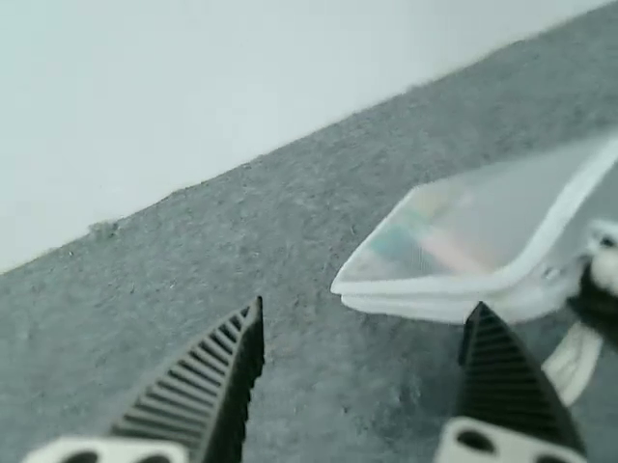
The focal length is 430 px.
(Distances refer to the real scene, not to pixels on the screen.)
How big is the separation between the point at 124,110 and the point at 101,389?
267 millimetres

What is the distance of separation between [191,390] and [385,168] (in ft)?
1.11

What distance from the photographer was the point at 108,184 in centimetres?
50.1

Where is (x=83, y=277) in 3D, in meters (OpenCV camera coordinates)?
(-0.239, 0.045, 0.465)

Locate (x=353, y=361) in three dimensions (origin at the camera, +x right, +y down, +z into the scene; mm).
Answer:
(30, 84, 289)

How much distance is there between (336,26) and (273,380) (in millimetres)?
331

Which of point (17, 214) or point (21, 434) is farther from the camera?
point (17, 214)

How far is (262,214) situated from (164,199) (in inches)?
5.85

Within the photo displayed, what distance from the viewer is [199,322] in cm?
36.6

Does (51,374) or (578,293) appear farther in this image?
(51,374)

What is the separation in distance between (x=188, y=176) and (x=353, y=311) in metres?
0.29

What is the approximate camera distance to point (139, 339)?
14.97 inches

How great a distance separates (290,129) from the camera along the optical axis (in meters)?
0.50

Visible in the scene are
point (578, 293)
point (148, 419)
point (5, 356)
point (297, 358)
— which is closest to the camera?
point (148, 419)

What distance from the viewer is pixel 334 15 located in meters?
0.42

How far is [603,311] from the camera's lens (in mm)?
131

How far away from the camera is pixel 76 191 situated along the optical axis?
49.8cm

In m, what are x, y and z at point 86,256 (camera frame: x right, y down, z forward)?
(-0.247, 0.023, 0.488)

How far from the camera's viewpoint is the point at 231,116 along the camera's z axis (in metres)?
0.47

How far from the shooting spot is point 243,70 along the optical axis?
43.8 centimetres

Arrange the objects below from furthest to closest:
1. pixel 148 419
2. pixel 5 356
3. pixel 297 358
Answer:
pixel 5 356, pixel 297 358, pixel 148 419

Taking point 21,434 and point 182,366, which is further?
point 21,434

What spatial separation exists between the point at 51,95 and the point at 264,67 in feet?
0.67
